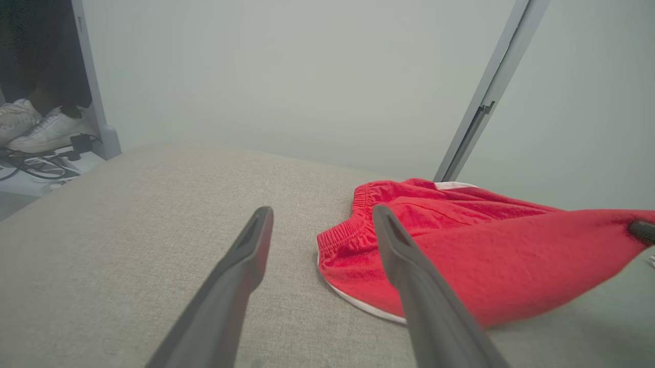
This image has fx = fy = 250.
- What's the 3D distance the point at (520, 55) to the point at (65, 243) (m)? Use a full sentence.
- The distance separating the point at (520, 55) and the point at (65, 243) is roughly 0.871 m.
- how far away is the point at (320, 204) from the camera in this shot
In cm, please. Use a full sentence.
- The point at (320, 204) is at a depth of 32.1 cm.
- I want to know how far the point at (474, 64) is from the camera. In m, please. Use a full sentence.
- The range from the camera to the point at (474, 64) is 0.593 m.
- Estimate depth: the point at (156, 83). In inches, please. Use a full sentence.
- Seen from the camera, the point at (156, 83) lies at a depth of 24.2 in.
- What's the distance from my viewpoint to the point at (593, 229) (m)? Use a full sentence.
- In this image, the depth of the point at (593, 229) is roughly 0.191 m.
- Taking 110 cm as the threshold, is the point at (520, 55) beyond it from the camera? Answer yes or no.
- no
